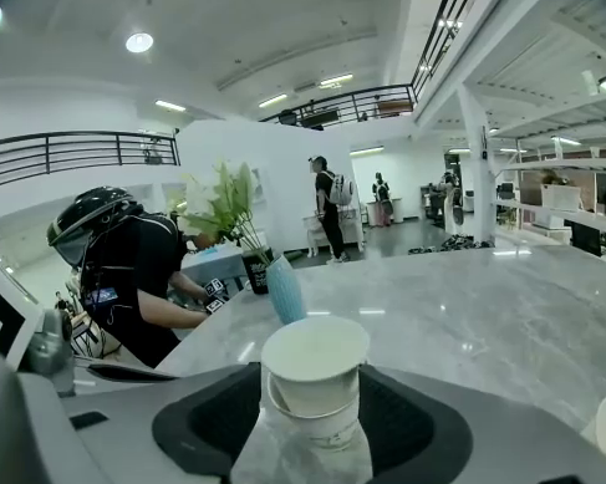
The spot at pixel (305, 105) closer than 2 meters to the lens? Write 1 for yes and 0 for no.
0
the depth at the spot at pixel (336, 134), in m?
Somewhere near 3.402 meters.
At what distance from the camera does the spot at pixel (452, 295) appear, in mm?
Looks like 290 millimeters.
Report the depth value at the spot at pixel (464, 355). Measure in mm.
That's 162 millimeters.
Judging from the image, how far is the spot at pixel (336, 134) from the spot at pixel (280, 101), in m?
2.839 meters or so.
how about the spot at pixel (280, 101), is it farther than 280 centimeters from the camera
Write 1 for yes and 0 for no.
1
